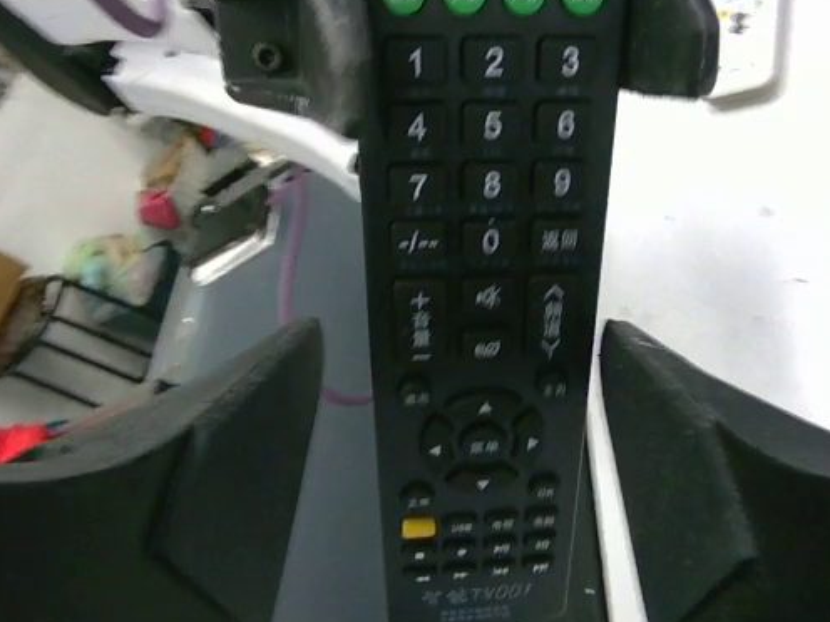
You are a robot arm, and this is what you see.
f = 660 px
In the camera's view, should the gripper head right or left to get from the remote control at <484, 239> to the small white remote at <752, 22>?
(A) left (B) right
-> B
If you slide a card upward over the picture from the bottom, which of the remote control at <484, 239> or the small white remote at <752, 22> disappears sooner?
(A) the small white remote (B) the remote control
-> B
Suppose a depth sensor's output is colored so far things are bright and near things are dark. Which of the small white remote at <752, 22> or the remote control at <484, 239> shows up brighter?
(A) the small white remote (B) the remote control
-> A
Would a depth camera at this viewpoint give the remote control at <484, 239> a greater depth reading than the small white remote at <752, 22>?
(A) no (B) yes
-> A
Would a coin placed midway between the remote control at <484, 239> and the small white remote at <752, 22> be on the left of the small white remote at <752, 22> in the photo?
(A) yes (B) no
-> A
